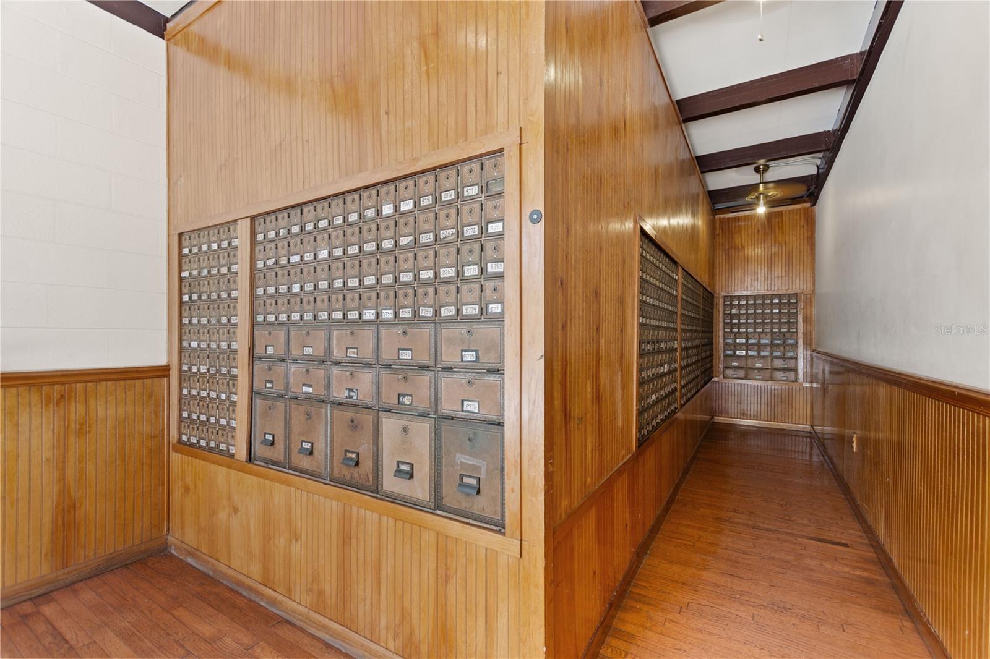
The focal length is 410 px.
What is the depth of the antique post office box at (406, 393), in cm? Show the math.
Opposite edges: (379, 390), (434, 390)
True size ≈ 19.3 cm
Size in the image = 434 - 379 = 55 px
Distance = focal length * true size / size in the image = 410 * 19.3 / 55 = 143.9 cm
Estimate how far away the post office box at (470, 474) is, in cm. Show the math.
Opposite edges: (471, 422), (471, 520)
True size ≈ 30.9 cm
Size in the image = 520 - 422 = 98 px
Distance = focal length * true size / size in the image = 410 * 30.9 / 98 = 129.3 cm
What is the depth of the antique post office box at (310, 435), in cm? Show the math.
Opposite edges: (309, 401), (308, 475)
True size ≈ 30.7 cm
Size in the image = sqrt((309 - 308)^2 + (475 - 401)^2) = 74 px
Distance = focal length * true size / size in the image = 410 * 30.7 / 74 = 170.1 cm
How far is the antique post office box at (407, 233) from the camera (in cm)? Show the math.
Opposite edges: (406, 216), (405, 248)
True size ≈ 11.2 cm
Size in the image = sqrt((406 - 405)^2 + (248 - 216)^2) = 32 px
Distance = focal length * true size / size in the image = 410 * 11.2 / 32 = 143.5 cm
